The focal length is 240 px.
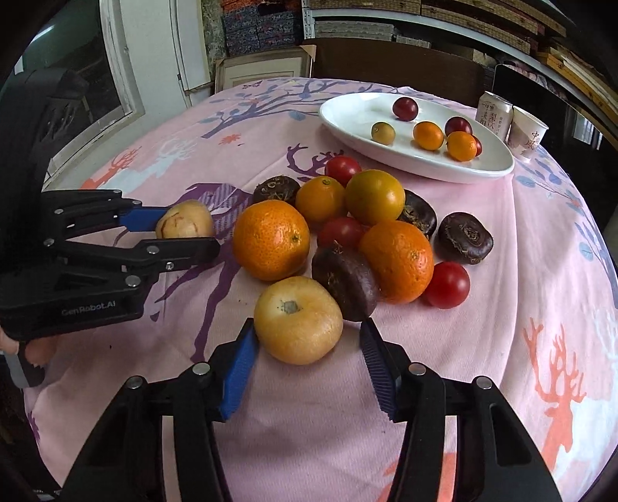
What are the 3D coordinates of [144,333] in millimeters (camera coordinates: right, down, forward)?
(-112, 47, 127)

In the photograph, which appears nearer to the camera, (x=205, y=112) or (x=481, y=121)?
(x=481, y=121)

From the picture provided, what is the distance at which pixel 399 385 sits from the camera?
7.0 cm

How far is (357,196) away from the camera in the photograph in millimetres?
137

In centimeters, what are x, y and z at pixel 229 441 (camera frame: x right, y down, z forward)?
(-4.1, 9.0, 9.0)

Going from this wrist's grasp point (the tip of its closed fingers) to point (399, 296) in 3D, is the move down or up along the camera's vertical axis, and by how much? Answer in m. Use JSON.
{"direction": "up", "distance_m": 0.020}

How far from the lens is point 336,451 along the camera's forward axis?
87mm

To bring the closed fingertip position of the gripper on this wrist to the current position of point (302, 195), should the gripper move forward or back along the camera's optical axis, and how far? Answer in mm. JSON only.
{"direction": "forward", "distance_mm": 26}

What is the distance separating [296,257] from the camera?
12.9 centimetres

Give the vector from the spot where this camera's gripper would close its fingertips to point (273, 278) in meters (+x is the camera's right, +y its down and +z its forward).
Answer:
(-0.022, -0.028, 0.005)

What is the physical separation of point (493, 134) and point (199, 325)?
41.3 cm

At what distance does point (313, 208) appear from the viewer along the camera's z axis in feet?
0.49

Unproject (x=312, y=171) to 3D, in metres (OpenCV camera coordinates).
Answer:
(0.002, -0.089, 0.219)

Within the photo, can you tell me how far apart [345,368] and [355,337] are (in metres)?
0.02

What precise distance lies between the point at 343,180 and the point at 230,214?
0.10 metres

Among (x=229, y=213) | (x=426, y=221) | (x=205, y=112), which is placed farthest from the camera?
(x=205, y=112)

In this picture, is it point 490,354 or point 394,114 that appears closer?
point 490,354

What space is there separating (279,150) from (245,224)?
0.527 feet

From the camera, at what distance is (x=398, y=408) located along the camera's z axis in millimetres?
63

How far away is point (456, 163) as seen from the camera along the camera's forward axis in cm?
21.9

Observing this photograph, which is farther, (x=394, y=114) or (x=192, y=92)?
(x=192, y=92)

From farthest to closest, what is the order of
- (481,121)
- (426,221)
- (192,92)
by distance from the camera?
(192,92) > (481,121) > (426,221)

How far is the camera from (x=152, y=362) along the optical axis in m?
0.12

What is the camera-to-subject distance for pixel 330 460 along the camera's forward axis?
0.08 m

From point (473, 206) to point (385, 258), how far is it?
0.497 feet

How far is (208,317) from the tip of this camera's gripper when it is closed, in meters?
0.06

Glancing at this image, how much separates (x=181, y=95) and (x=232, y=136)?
1.28m
